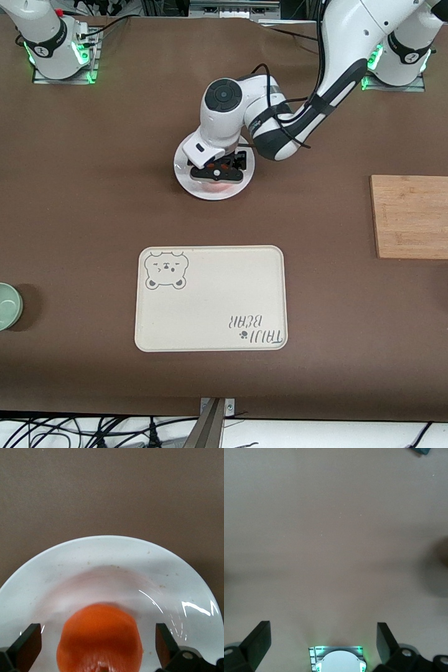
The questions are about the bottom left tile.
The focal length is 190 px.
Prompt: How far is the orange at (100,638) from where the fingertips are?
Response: 10 millimetres

